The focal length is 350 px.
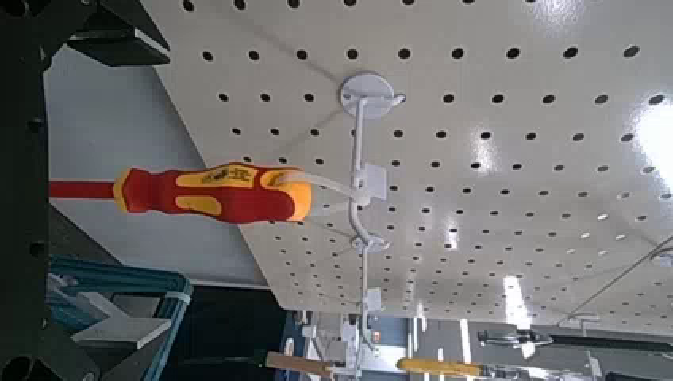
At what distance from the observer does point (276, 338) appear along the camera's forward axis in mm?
1538

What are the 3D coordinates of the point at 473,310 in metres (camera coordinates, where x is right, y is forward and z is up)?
(0.185, 0.469, -0.159)

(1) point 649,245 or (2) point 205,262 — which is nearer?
(1) point 649,245

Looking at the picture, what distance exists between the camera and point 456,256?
0.36 m

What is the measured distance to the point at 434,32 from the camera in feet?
0.59

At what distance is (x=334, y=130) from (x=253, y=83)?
0.201 feet

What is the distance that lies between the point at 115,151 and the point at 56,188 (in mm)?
162

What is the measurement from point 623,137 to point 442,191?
0.12m

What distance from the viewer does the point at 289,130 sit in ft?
0.80

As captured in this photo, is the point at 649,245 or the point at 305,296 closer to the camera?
the point at 649,245

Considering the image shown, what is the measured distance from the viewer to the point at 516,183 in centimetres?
26.1

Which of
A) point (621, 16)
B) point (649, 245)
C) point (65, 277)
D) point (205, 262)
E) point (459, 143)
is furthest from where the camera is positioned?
point (205, 262)

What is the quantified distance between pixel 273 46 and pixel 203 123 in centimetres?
8.5

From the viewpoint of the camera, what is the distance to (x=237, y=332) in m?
1.55

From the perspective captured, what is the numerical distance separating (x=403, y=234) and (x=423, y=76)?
17.1 centimetres

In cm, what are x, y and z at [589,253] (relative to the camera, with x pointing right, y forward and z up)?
(24.0, 32.7, -5.6)

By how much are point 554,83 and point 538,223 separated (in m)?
0.14

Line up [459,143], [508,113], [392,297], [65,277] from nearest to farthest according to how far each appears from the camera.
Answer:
1. [508,113]
2. [459,143]
3. [65,277]
4. [392,297]

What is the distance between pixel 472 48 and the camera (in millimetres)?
183

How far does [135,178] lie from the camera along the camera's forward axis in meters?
0.17

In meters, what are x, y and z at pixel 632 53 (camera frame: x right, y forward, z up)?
(0.151, 0.176, 0.073)

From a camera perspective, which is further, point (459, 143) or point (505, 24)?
point (459, 143)

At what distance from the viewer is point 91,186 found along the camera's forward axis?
0.18m
